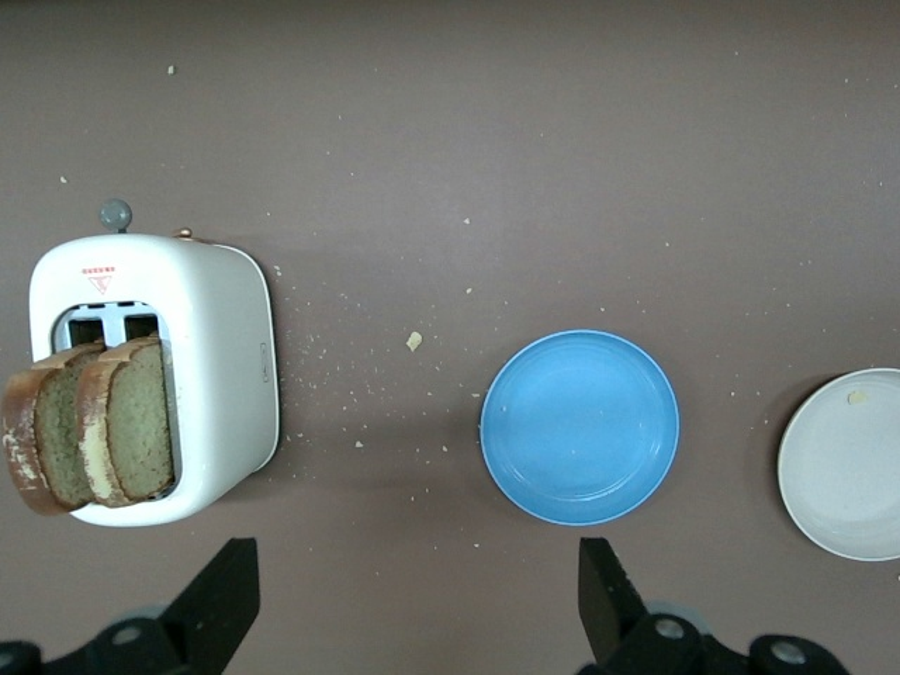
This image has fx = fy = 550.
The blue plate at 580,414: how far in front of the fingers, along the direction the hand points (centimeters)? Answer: About 39.1 cm, forward only.
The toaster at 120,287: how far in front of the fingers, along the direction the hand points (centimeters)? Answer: About 23.7 cm, forward only.
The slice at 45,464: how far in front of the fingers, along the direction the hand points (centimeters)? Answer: About 16.9 cm, forward only.
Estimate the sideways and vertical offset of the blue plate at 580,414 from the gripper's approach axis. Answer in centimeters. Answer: You'd move 13.8 cm right and 4.4 cm down.
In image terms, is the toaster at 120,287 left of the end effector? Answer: Yes
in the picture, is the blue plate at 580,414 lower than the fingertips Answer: No.
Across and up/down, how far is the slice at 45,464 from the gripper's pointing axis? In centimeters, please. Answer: It's 24.4 cm left and 2.8 cm down.
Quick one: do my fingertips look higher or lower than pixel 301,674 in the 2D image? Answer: In the 2D image, the fingertips appear higher than pixel 301,674.
